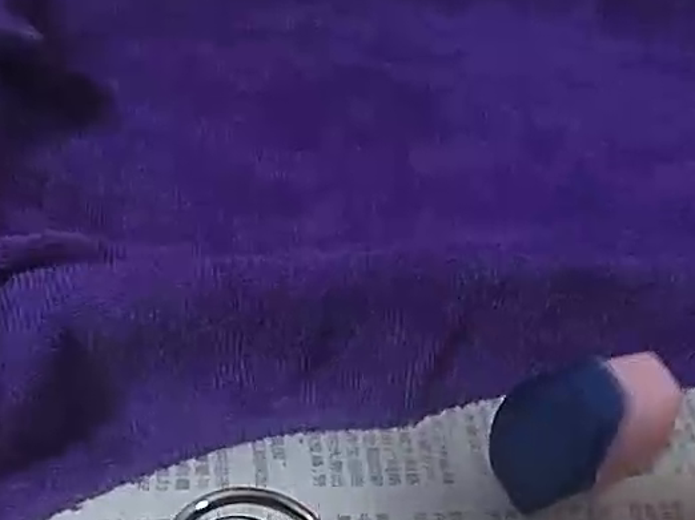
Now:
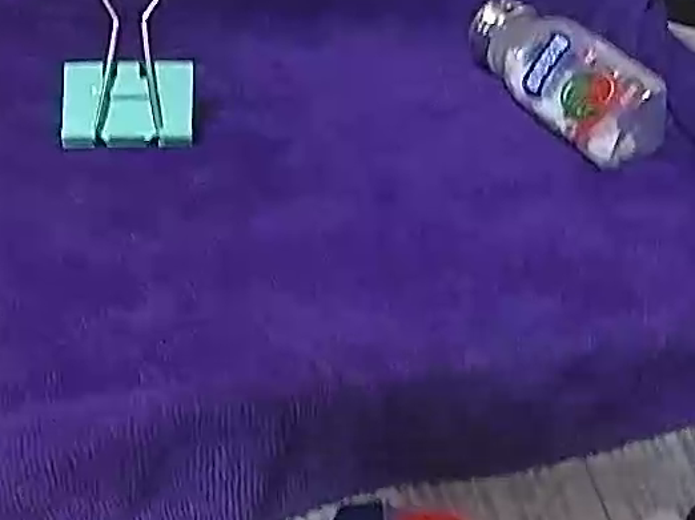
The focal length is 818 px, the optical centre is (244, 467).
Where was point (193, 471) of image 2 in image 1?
[373, 337]
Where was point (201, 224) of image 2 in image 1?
[358, 150]
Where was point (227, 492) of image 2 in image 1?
[395, 369]
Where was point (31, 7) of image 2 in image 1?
out of view
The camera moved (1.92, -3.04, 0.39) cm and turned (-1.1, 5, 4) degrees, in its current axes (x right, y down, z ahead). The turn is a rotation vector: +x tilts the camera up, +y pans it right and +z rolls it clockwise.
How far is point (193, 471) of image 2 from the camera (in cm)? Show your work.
Same point in image 1: (373, 337)
Lens distortion: small
Corrected for the turn = (373, 337) rotated by (1.1, -5, -4) degrees = (291, 316)
Parallax in y = 316 - 471 = -155 px
Pixels from centre = 316 - 467 = -151 px
Depth = (focal length × move down - pixels from centre × move ahead) / parallax = (818 × (-3.04) - (-151) × 0.39) / (-155) = (-2486.72 - (-58.89)) / (-155) = -2427.83 / (-155) = 15.7 cm
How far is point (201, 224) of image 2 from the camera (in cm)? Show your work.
Same point in image 1: (358, 150)
Lens distortion: too large to triangulate
Estimated depth ≈ 22.3 cm
